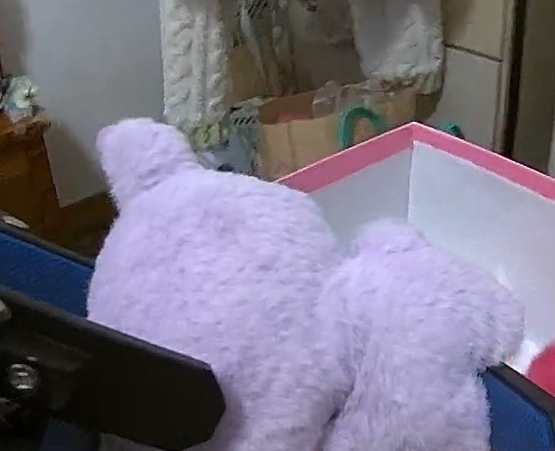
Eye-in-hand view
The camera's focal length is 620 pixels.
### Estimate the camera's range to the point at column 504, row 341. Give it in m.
0.123 m

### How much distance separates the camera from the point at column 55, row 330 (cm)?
9.3 cm

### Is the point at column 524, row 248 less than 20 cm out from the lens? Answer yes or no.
no

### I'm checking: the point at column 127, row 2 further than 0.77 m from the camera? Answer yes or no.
yes

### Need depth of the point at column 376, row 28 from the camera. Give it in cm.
119.1 cm

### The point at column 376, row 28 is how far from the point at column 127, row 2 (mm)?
648 mm

